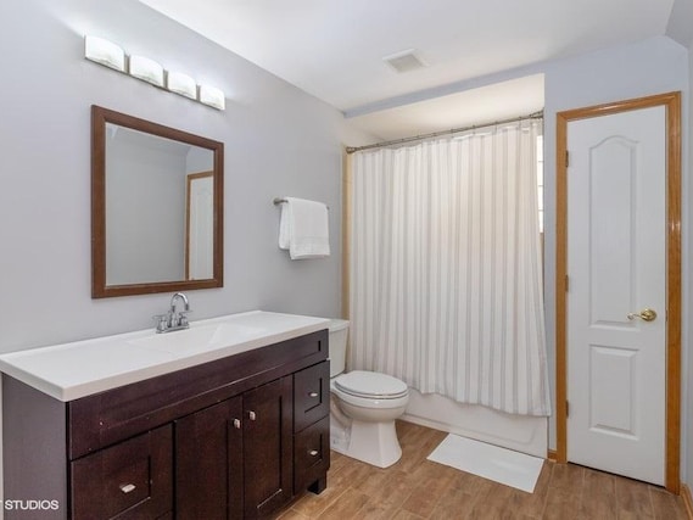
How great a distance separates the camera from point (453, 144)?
261cm

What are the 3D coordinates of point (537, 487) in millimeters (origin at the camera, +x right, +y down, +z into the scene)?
(991, 1180, 2059)

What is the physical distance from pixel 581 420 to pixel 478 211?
1337 mm

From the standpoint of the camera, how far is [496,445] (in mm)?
2508

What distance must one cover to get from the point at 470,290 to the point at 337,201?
1179mm

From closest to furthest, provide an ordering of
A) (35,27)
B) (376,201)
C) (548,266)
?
(35,27), (548,266), (376,201)

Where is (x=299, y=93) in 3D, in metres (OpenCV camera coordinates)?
(-0.32, -1.11, 2.63)

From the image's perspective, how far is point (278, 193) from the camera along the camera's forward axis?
246 cm

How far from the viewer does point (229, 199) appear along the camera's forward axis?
7.05 ft

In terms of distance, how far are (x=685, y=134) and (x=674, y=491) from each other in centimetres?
178

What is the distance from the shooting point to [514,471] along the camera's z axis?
2205 millimetres

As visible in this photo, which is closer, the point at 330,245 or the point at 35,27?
the point at 35,27

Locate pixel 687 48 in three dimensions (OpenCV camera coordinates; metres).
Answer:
(1.69, -1.05, 1.97)

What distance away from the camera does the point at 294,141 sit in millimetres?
2587

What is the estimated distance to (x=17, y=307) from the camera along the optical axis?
1377 mm

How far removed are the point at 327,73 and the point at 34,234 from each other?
177 centimetres

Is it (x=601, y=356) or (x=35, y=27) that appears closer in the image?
(x=35, y=27)

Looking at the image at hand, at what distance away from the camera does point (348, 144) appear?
3149 mm

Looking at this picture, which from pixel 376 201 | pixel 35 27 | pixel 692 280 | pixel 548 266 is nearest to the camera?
pixel 35 27

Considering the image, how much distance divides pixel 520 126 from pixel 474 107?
58cm

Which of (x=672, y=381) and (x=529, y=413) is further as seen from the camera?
(x=529, y=413)

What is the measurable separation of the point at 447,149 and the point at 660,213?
1.21 metres

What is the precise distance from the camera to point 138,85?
1727 millimetres
